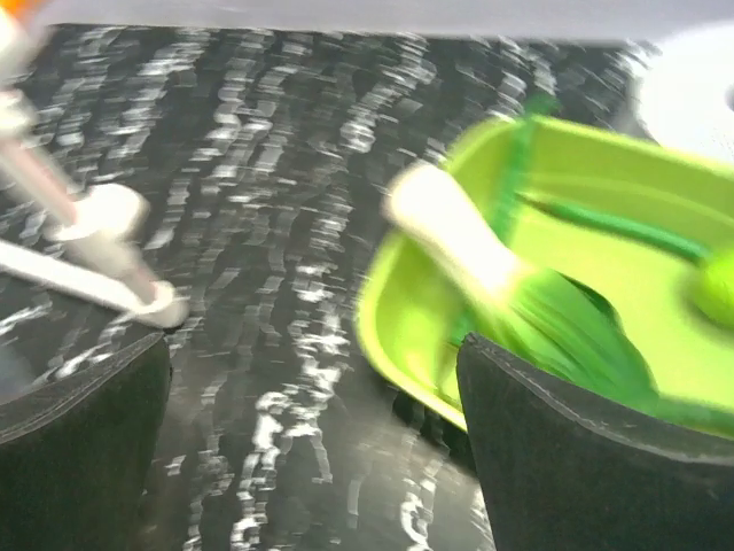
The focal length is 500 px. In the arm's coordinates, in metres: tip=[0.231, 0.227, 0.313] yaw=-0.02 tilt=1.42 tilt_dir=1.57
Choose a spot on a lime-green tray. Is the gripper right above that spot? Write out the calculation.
Lime-green tray: at (715, 203)
Spot straight below the gripper: (380, 491)
Error right in the image ≈ 0.292 m
Error up in the image ≈ 0.195 m
Image right, in the arm's axes = (cos(yaw), sin(yaw)) = (cos(-0.02), sin(-0.02)) = (1.000, -0.020)
Image up, in the arm's axes = (-sin(yaw), cos(yaw)) = (0.020, 1.000)
Move = error right × image right + error up × image up = 0.292 × (1.000, -0.020) + 0.195 × (0.020, 1.000) = (0.296, 0.189) m
New position = tip + move = (0.231, 0.227) + (0.296, 0.189) = (0.527, 0.416) m
Distance to move = √(0.296² + 0.189²) = 0.351 m
Lined up (within 0.02 m)? 0.351 ≥ 0.02, so no
